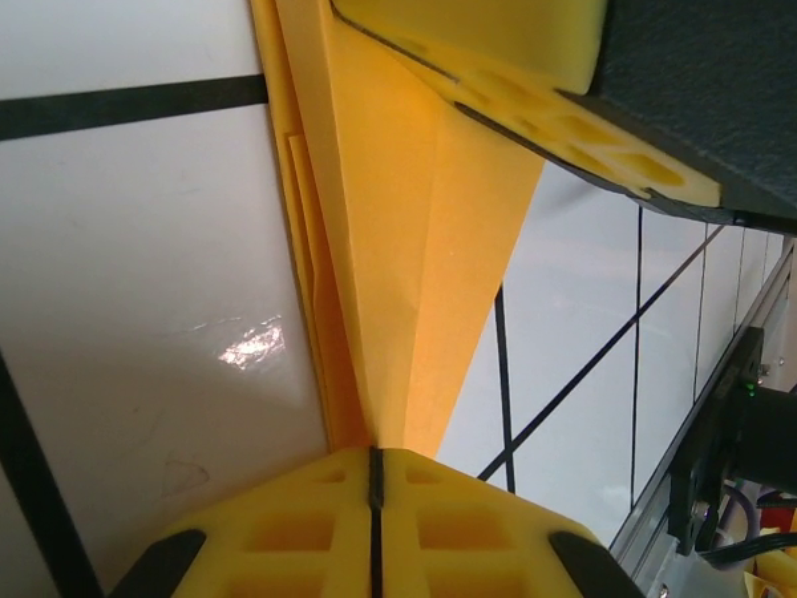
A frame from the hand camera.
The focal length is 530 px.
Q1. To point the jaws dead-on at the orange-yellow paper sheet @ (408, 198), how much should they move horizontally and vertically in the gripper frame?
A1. Right 0.6 centimetres, up 4.3 centimetres.

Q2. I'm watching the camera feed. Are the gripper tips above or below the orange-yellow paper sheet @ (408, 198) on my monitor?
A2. Below.

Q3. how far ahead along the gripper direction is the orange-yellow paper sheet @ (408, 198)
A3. 2.4 centimetres.

